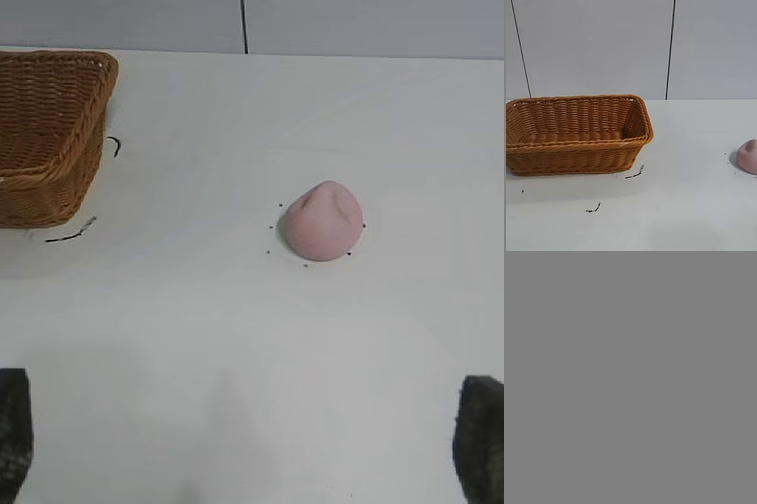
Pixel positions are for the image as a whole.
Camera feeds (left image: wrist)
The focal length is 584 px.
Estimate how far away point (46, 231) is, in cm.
52.7
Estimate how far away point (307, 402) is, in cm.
39.1
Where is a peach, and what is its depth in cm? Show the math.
Location: (321, 221)
Endpoints: (296, 253), (353, 196)
Apparent size = sqrt((353 - 296)**2 + (253 - 196)**2) = 81 px
Physical size ~ 6.6 cm
Depth = focal length * physical size / apparent size = 584 * 6.6 / 81 = 47.6 cm
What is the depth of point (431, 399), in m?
0.388
